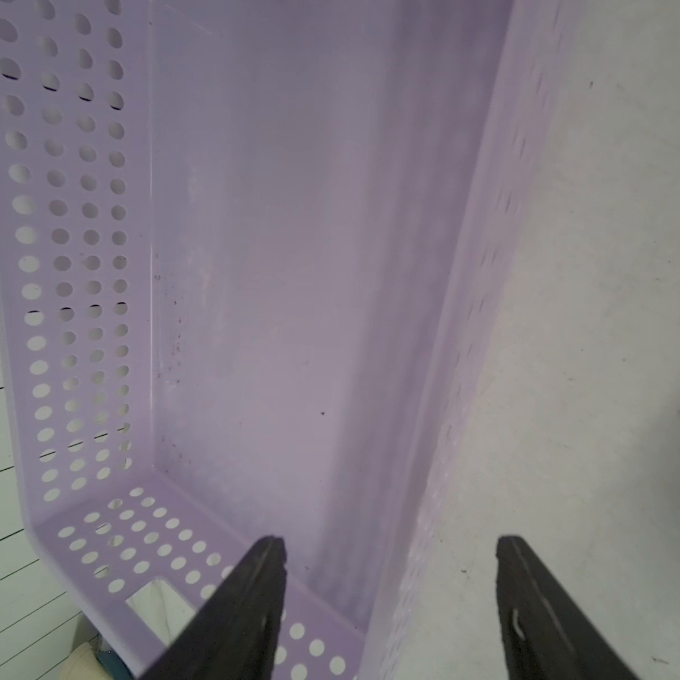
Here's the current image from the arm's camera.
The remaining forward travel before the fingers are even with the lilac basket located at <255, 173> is 14.5 cm.
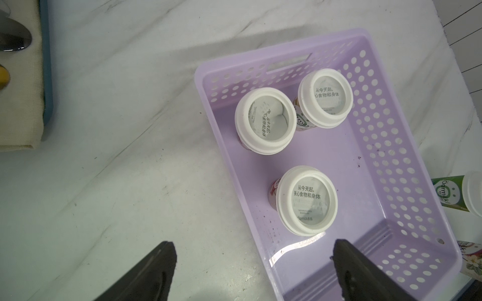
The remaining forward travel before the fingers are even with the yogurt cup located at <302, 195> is 8.3 cm.
